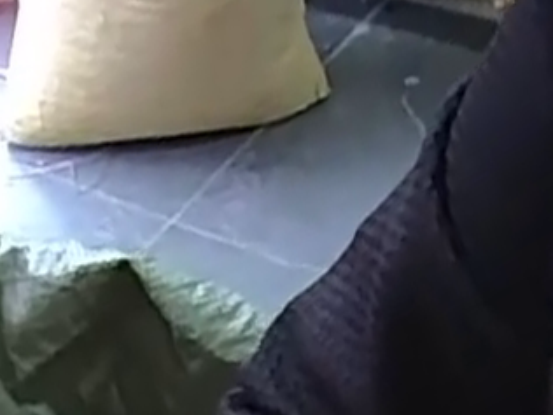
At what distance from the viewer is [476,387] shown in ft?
0.95

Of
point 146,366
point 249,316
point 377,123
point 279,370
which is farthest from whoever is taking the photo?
point 377,123

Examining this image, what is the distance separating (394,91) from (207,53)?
0.35 m

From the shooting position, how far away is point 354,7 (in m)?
1.84

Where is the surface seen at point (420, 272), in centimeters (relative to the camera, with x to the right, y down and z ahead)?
(3.3, 1.5, 29.3)

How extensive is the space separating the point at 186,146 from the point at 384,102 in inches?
11.35

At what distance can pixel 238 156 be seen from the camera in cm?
158.5

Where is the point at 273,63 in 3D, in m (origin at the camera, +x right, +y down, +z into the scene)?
(-0.003, -0.182, 1.567)

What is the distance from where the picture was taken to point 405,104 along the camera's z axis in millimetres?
1705

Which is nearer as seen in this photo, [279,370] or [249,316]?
[279,370]

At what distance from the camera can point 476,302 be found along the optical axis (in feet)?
0.92

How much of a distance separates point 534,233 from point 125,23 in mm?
1252

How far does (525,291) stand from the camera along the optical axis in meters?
0.27

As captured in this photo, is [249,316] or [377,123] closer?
[249,316]

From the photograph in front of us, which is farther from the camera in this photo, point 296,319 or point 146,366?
point 146,366

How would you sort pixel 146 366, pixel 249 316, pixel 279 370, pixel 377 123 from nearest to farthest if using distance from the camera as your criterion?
pixel 279 370 < pixel 249 316 < pixel 146 366 < pixel 377 123

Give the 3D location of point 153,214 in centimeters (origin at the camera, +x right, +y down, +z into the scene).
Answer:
(-15.4, 0.9, 154.8)

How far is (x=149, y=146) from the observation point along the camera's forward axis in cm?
161.7

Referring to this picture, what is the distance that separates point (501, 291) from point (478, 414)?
0.113 feet

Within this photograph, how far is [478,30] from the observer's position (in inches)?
74.97

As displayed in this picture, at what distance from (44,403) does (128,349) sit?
5.5 centimetres

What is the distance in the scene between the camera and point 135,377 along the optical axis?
0.69 meters
